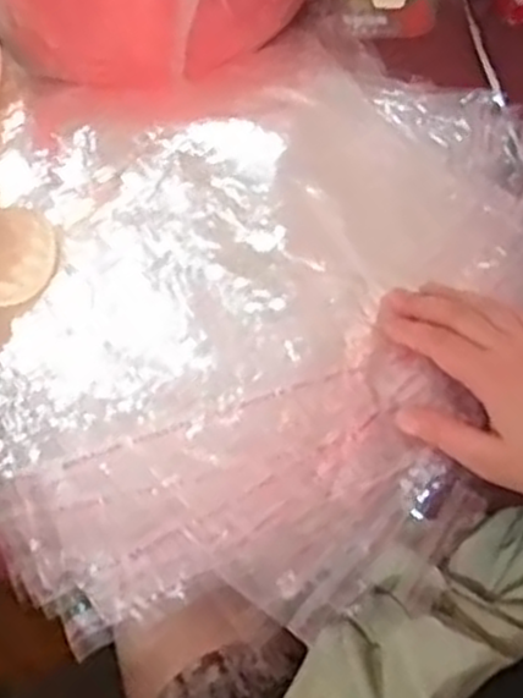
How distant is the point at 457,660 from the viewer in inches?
22.01

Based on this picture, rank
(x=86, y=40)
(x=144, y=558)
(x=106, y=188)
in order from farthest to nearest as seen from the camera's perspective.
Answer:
(x=86, y=40), (x=106, y=188), (x=144, y=558)

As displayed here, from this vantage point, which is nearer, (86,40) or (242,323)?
(242,323)

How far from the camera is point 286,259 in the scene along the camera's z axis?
582mm

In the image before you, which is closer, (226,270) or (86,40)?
(226,270)

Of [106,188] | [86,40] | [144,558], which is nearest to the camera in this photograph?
[144,558]

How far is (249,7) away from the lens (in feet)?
2.332

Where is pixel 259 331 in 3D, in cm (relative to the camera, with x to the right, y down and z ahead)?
(0.0, -1.2, 55.3)

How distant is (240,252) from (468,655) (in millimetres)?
278

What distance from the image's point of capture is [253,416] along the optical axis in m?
0.521

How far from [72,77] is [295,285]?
34.2 centimetres

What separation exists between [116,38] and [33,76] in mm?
100

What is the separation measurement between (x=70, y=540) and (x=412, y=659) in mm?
221

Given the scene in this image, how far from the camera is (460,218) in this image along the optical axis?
598mm

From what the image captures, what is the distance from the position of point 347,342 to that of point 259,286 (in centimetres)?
6.6

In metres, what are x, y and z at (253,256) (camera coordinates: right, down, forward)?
(-0.005, -0.061, 0.585)

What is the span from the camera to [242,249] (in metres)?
0.589

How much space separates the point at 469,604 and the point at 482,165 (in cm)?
28.7

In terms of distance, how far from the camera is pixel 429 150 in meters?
0.633

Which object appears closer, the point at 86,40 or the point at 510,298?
the point at 510,298

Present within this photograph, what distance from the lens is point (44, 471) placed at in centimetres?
50.2

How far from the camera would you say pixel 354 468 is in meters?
0.517

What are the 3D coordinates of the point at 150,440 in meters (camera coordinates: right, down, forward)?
(-0.059, 0.047, 0.515)
